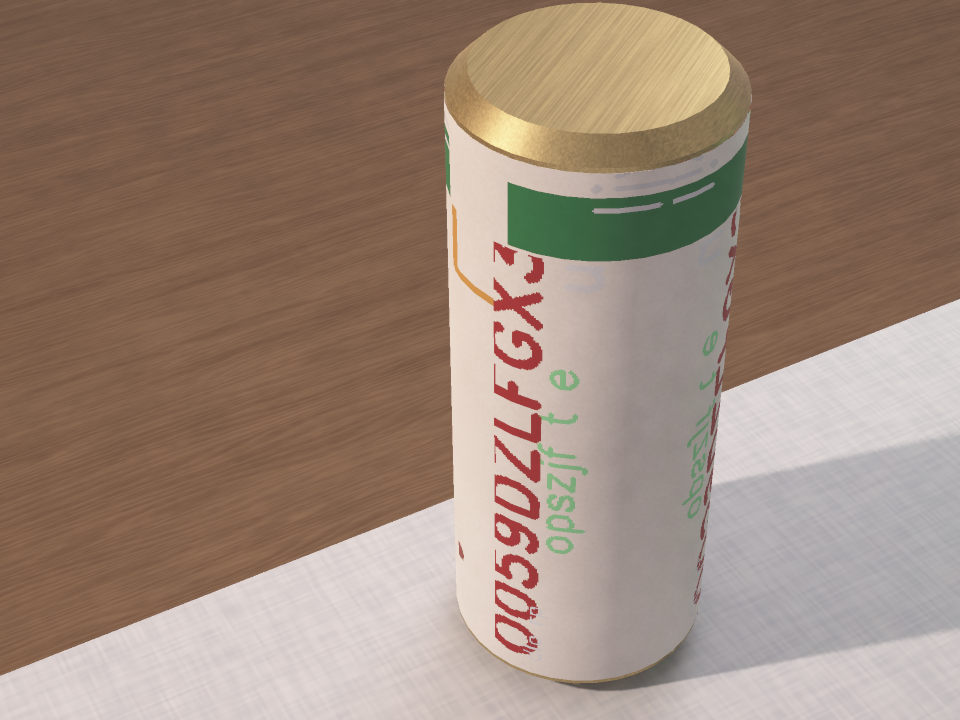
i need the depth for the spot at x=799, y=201 2118mm
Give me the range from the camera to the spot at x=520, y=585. 344mm
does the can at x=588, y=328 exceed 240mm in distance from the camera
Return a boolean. true
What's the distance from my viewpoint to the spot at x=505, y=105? 285mm
